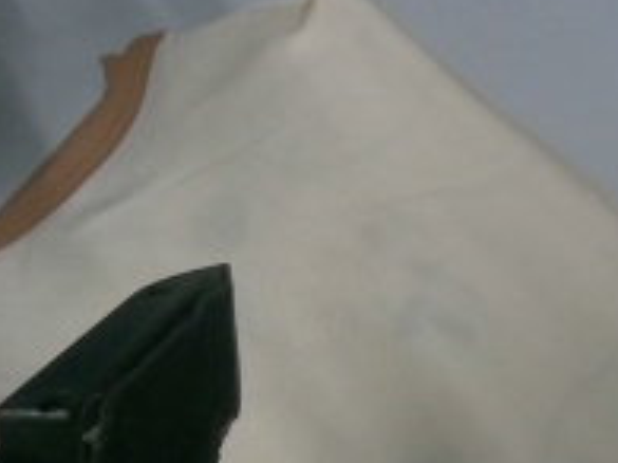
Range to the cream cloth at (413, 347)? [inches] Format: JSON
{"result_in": 8}
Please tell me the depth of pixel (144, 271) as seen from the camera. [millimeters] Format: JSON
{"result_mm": 229}
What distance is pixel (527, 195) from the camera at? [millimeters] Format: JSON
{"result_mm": 217}
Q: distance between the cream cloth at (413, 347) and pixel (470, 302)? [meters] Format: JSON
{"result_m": 0.02}
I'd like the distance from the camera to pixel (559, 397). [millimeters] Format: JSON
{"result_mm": 175}
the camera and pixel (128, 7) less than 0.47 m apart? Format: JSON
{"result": true}
